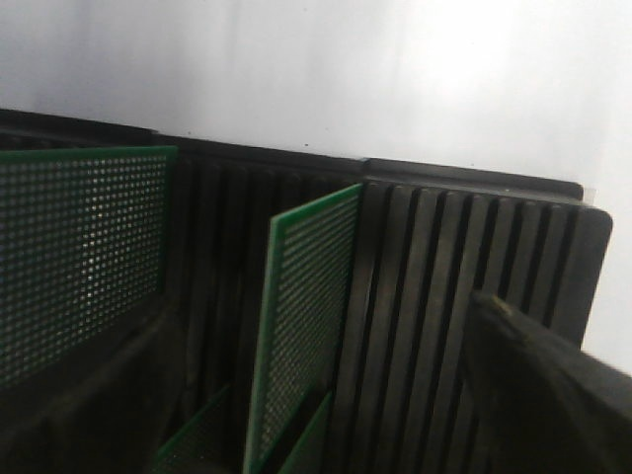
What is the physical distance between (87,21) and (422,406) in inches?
7.87

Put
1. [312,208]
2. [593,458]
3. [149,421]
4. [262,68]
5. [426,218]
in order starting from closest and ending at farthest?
[593,458] → [149,421] → [312,208] → [426,218] → [262,68]

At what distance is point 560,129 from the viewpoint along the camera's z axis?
206mm

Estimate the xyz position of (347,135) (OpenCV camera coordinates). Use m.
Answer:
(0.013, -0.033, 0.203)

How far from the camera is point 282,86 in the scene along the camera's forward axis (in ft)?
0.658

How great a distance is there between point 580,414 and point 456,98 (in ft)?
0.509

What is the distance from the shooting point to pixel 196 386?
0.588 ft

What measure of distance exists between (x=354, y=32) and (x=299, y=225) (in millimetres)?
119

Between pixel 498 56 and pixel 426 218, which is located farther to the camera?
pixel 498 56

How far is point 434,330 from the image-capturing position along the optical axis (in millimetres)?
179

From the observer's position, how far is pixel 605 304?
21.4cm

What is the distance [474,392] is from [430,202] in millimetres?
83

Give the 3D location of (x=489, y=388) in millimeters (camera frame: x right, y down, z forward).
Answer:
(34, 34, 96)

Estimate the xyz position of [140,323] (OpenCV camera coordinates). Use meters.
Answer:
(-0.034, 0.021, 0.093)

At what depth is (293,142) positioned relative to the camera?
0.202m

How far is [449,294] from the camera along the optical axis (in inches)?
6.96

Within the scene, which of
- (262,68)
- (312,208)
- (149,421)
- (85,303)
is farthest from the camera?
(262,68)

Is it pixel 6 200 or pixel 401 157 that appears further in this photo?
pixel 401 157

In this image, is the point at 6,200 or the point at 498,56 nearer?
the point at 6,200

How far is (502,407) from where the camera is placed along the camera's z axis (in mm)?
91

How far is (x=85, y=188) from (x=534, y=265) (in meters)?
0.150

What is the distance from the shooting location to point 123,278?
0.510ft

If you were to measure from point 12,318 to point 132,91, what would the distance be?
11.1 centimetres
